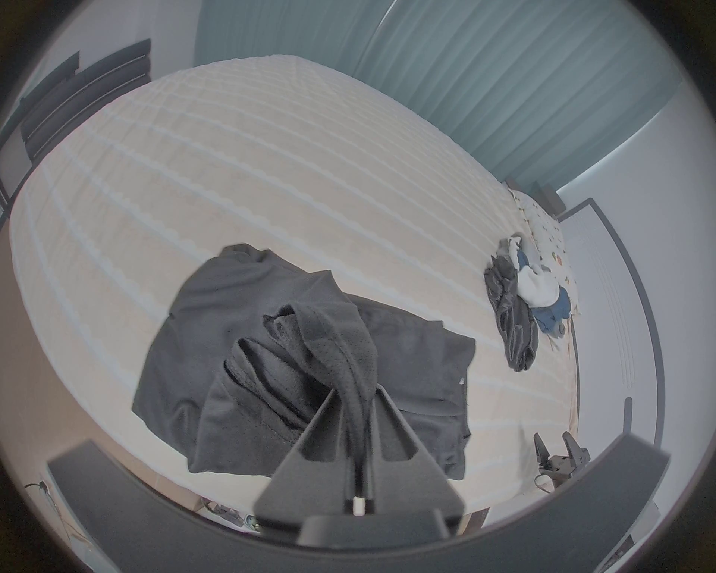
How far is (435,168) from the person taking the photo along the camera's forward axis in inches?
20.50

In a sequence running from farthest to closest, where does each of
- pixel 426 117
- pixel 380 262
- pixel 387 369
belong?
1. pixel 426 117
2. pixel 380 262
3. pixel 387 369

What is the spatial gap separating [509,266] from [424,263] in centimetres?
23.3

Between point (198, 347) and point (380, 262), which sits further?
point (380, 262)

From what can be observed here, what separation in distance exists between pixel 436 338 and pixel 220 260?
0.947ft

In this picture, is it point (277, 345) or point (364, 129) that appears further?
point (364, 129)

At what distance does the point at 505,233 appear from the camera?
57.7cm

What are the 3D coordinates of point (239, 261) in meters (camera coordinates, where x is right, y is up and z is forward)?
(-0.123, 0.026, 0.182)

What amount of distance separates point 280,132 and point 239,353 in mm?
406

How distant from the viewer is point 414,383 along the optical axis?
218 mm

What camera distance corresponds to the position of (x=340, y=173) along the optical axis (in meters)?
0.326

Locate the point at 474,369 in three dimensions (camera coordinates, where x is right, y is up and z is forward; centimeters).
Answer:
(20.6, -14.6, 29.2)

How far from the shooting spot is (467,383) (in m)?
0.263

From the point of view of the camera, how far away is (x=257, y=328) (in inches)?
6.38

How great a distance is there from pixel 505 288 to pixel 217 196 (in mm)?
553

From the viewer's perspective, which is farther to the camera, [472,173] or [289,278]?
[472,173]

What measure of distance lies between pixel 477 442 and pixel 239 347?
38.1 cm

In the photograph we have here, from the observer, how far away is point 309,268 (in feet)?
0.776

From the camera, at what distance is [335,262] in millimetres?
254

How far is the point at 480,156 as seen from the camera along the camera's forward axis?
1.120 m

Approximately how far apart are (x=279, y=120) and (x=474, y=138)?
1.406 m

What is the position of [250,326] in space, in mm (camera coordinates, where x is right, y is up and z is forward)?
(-98, -37, 161)

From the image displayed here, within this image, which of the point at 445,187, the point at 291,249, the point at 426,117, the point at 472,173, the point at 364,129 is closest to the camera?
the point at 291,249
